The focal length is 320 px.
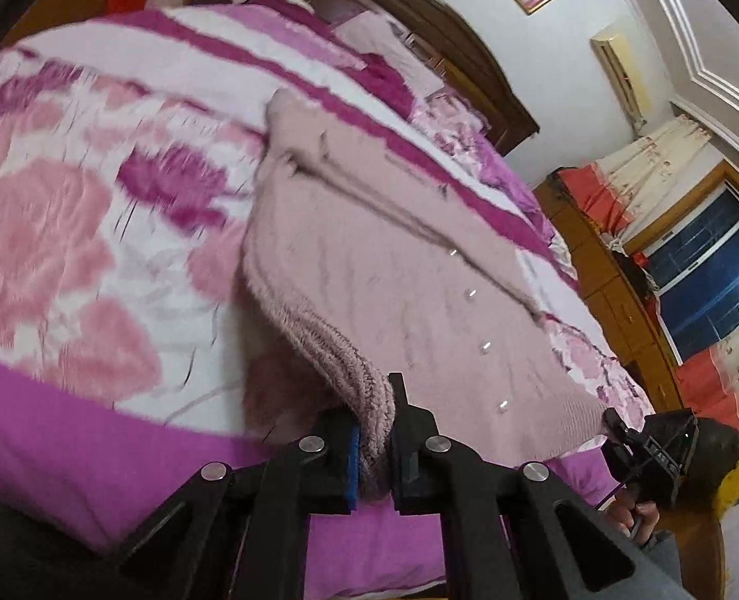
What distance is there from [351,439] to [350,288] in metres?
0.139

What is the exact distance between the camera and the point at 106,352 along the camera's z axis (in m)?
0.097

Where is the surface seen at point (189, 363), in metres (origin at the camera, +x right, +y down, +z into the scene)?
(-0.081, 0.028, 0.124)

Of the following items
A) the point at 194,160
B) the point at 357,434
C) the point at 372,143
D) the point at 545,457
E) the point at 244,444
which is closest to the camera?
the point at 357,434

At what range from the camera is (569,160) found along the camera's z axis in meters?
2.095

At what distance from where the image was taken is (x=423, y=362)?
8.68 inches

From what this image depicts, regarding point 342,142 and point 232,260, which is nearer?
point 232,260

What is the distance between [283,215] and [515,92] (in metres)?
2.337

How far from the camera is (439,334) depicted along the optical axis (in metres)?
0.253

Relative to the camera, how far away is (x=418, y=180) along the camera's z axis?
49.3cm

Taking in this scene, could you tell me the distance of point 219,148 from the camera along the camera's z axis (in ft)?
0.714

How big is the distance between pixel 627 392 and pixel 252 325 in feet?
3.211

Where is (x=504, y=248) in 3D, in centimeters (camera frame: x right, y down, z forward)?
(26.9, -10.4, 58.5)

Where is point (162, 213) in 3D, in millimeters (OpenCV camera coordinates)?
(-118, -49, 148)

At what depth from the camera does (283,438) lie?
0.133 meters

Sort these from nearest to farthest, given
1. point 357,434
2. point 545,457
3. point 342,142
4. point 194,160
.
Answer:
1. point 357,434
2. point 194,160
3. point 545,457
4. point 342,142

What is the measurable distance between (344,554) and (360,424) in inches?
4.08

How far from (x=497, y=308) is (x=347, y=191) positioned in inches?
9.18

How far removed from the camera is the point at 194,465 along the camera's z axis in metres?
0.102

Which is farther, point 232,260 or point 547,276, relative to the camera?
point 547,276

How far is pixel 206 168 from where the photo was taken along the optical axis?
0.639 ft

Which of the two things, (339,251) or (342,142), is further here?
(342,142)

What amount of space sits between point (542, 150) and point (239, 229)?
2.651 m
